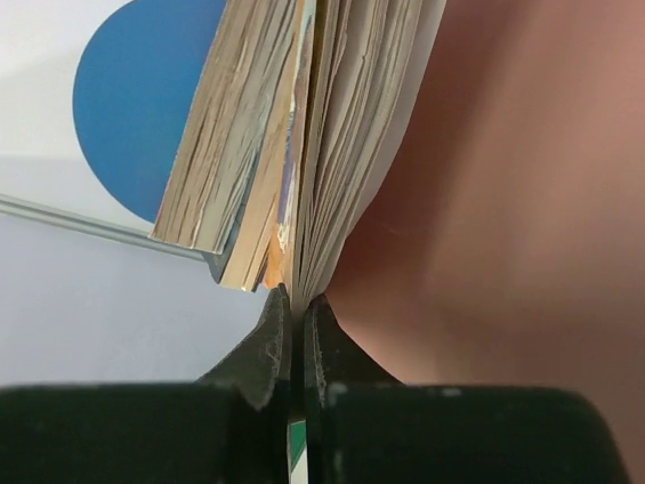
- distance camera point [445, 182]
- 14.8cm.
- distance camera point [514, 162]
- 12.8cm.
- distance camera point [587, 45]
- 11.8cm.
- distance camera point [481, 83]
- 14.2cm.
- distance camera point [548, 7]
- 13.0cm.
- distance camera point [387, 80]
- 11.5cm.
